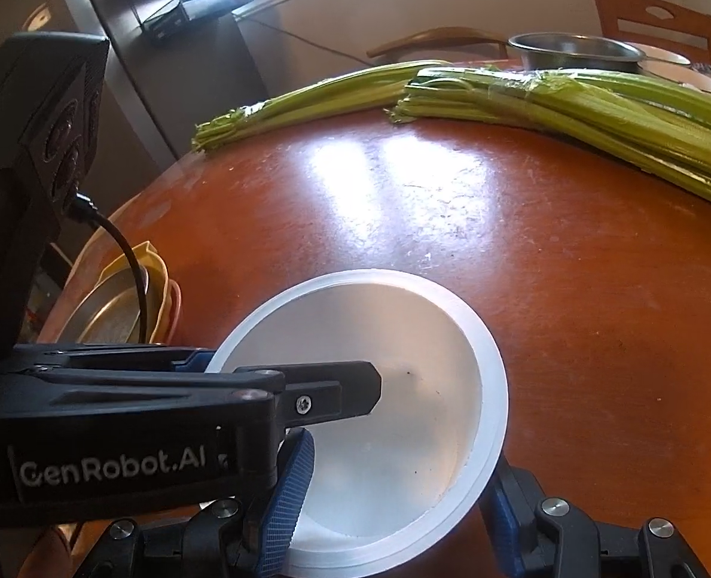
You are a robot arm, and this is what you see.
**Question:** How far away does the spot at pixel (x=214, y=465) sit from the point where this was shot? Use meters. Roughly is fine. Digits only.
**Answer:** 0.05

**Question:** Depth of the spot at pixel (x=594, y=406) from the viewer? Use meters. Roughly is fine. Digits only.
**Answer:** 0.13

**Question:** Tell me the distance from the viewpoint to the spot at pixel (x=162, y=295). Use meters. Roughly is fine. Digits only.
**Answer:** 0.20

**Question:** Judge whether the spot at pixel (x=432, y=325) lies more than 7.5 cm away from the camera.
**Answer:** Yes.

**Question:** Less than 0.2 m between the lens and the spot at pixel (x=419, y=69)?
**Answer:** No.

